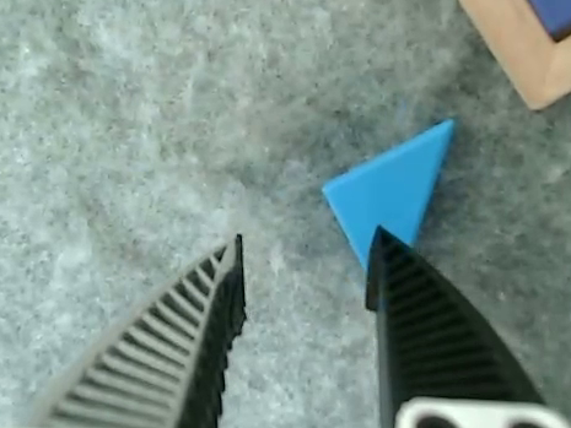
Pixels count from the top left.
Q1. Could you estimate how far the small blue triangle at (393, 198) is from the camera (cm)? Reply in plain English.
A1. The camera is 13.1 centimetres from the small blue triangle at (393, 198).

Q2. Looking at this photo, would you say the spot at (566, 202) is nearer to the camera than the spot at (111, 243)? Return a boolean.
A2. true

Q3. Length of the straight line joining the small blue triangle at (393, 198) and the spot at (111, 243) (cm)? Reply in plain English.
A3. My estimate is 8.0 centimetres.

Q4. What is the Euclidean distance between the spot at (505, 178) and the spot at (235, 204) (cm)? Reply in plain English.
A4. 6.9 centimetres or so.

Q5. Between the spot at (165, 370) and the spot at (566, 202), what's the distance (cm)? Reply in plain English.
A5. 10.1 centimetres or so.

